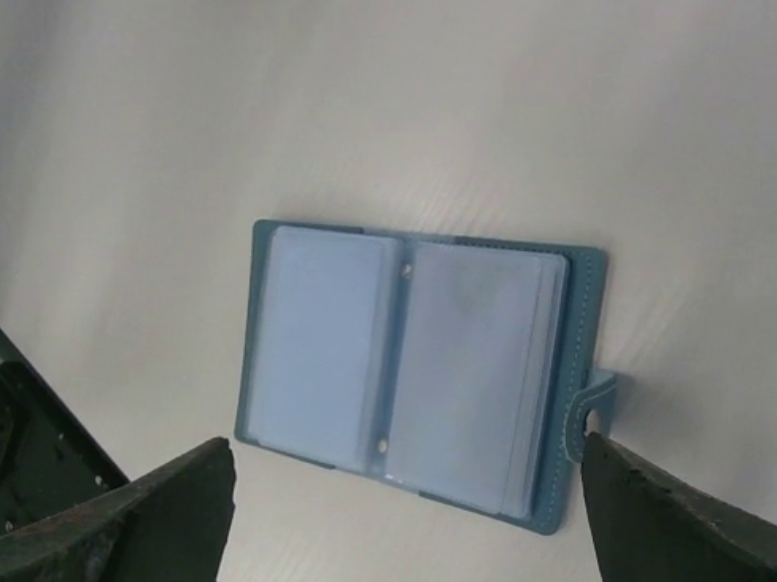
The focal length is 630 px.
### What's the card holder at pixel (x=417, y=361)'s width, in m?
Around 0.099 metres

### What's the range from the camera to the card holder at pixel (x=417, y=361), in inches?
Around 9.6 inches

